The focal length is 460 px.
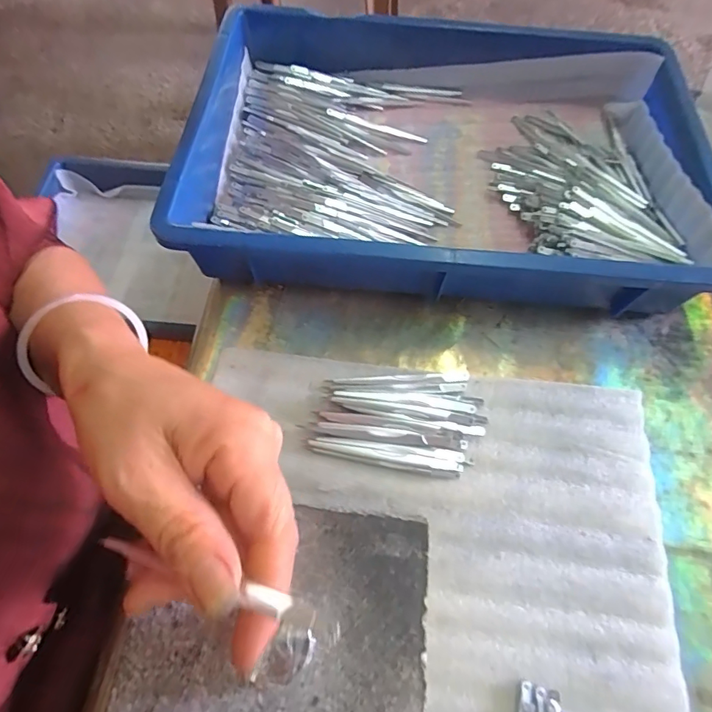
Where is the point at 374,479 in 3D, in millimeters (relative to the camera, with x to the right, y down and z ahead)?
(13, 84, 328)

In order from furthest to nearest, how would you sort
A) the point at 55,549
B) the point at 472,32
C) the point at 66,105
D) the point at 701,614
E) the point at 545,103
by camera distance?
1. the point at 66,105
2. the point at 545,103
3. the point at 472,32
4. the point at 701,614
5. the point at 55,549

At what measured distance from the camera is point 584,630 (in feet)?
0.97

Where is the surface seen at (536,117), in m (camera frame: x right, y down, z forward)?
(0.189, -0.250, 0.470)

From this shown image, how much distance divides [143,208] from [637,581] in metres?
0.82

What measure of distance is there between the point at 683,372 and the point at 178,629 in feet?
1.29

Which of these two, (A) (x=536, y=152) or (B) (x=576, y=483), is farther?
(A) (x=536, y=152)

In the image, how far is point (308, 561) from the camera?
257mm

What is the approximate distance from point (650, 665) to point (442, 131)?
0.46 metres

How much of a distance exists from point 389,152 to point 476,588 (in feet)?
1.24

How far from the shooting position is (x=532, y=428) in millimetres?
346

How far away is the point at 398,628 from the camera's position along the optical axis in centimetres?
24.6

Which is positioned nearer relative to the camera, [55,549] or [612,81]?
[55,549]

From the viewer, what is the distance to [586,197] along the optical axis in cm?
38.7

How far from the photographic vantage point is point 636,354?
0.38 metres

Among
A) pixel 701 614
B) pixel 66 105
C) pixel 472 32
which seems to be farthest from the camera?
pixel 66 105

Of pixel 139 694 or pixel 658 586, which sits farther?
pixel 658 586

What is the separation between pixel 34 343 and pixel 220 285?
0.16 metres

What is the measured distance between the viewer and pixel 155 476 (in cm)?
16.9

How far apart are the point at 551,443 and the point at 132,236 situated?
736 mm

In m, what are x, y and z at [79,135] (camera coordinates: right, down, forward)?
(-0.770, -0.618, 1.258)

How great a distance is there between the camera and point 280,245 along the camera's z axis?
32.3 centimetres

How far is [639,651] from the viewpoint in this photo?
0.29 m
